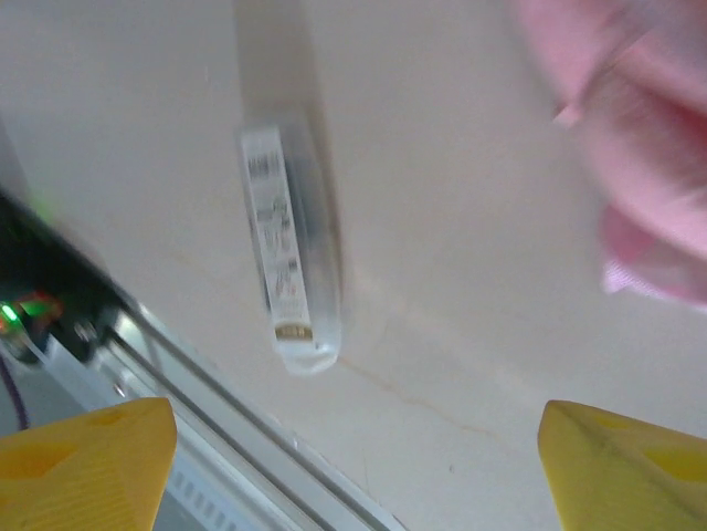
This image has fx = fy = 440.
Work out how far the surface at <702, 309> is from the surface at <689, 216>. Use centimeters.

7.5 centimeters.

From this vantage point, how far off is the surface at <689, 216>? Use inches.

4.7 inches.

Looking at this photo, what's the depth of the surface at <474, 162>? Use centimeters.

19.6 centimeters.

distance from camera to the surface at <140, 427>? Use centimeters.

8.1 centimeters.

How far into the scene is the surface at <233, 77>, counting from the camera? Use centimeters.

24.0 centimeters.

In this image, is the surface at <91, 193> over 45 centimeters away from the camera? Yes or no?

No.

